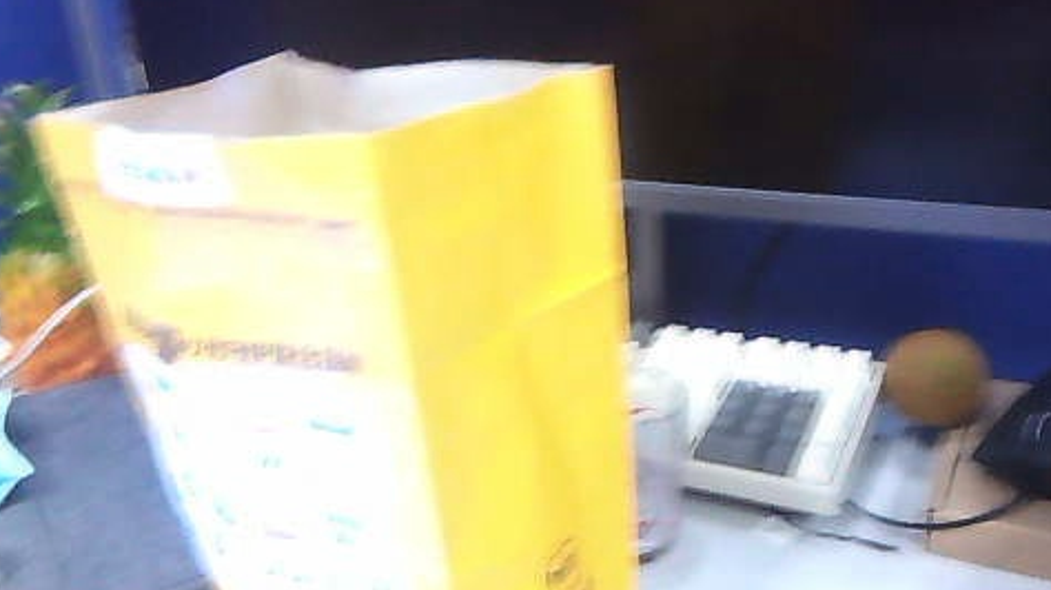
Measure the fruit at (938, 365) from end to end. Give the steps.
True span ≈ 5.8 cm
Edges: (927, 424), (946, 328)
Span in pixels = √((946 - 927)² + (424 - 328)²) = 98 px
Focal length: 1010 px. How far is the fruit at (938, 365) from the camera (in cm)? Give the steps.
Depth = focal length · true span / span in pixels = 1010 · 5.8 / 98 = 59.8 cm
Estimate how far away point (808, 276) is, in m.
0.681
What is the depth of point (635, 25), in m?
0.534
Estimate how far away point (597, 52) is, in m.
0.550
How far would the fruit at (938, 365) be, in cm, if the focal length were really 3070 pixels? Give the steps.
Depth = focal length · true span / span in pixels = 3070 · 5.8 / 98 = 181.7 cm
